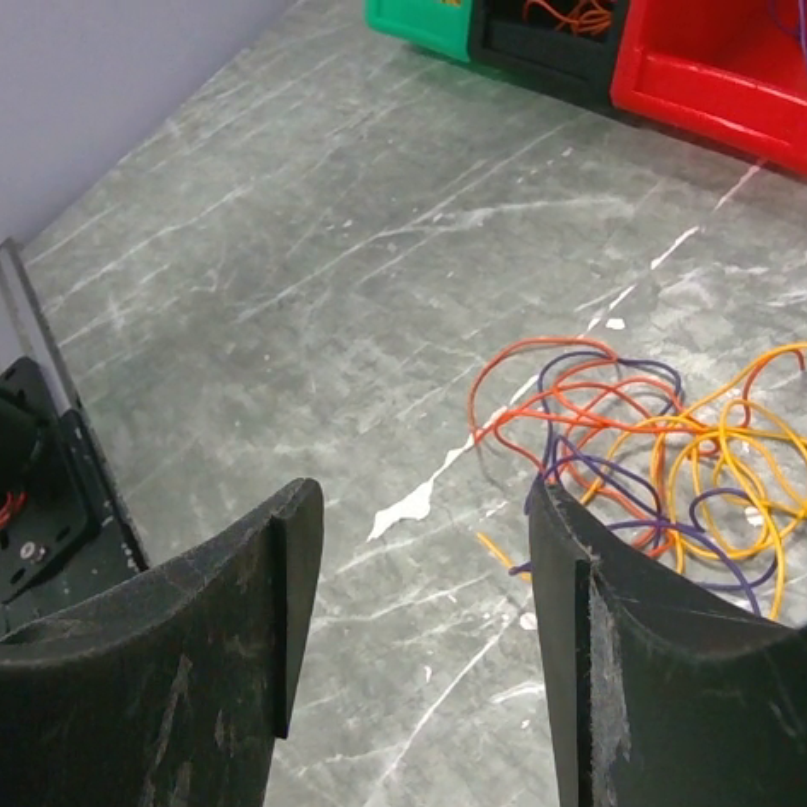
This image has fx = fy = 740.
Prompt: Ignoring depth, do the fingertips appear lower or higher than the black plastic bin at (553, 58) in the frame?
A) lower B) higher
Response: A

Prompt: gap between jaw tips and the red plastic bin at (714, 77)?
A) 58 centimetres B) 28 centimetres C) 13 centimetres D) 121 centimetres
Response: B

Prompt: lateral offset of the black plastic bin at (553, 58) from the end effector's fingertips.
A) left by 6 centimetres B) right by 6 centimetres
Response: B

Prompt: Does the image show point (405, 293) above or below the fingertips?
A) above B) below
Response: A

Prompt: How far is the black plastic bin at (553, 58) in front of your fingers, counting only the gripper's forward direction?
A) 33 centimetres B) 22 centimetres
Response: A

